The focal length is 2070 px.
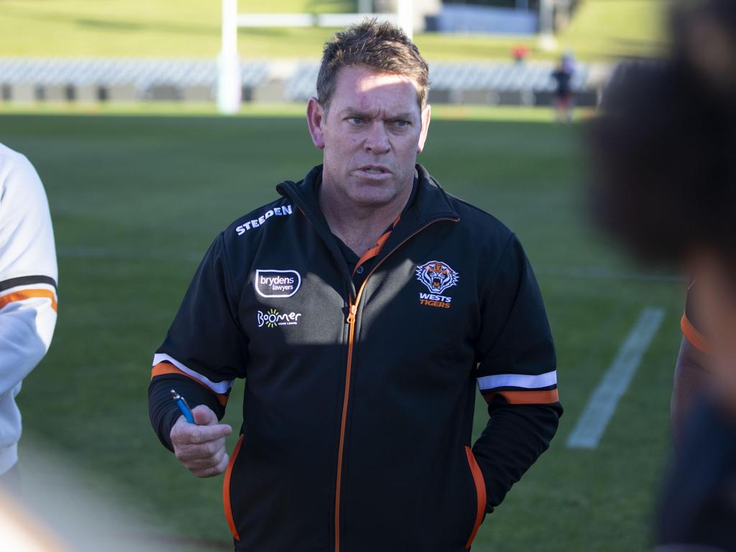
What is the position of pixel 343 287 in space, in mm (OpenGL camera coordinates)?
(-63, -31, -5449)

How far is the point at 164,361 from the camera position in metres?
5.74

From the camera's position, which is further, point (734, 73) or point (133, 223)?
point (133, 223)

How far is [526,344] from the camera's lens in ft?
18.5

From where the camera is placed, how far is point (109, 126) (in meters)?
58.7

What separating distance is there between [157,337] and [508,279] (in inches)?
435

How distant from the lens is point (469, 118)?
223ft

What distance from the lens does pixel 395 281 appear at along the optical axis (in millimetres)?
5461

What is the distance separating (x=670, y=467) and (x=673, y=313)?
1617cm

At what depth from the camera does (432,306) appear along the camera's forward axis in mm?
5426

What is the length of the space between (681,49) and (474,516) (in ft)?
10.8

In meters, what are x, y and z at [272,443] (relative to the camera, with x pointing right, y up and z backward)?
(-0.25, -0.44, -5.40)

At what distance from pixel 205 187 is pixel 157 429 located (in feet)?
95.2

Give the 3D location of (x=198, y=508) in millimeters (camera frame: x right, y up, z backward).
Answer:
(-855, -1169, -10391)

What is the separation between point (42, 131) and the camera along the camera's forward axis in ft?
177

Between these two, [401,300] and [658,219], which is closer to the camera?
[658,219]

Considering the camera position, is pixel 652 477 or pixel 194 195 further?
pixel 194 195

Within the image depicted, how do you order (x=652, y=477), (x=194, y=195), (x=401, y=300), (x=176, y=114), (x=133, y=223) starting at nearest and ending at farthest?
(x=401, y=300), (x=652, y=477), (x=133, y=223), (x=194, y=195), (x=176, y=114)

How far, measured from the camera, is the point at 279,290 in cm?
549

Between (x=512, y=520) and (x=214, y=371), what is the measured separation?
468 cm

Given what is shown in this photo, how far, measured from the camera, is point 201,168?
39.5 meters

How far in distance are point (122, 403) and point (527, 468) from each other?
25.7 feet

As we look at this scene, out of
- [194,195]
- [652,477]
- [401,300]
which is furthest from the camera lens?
[194,195]
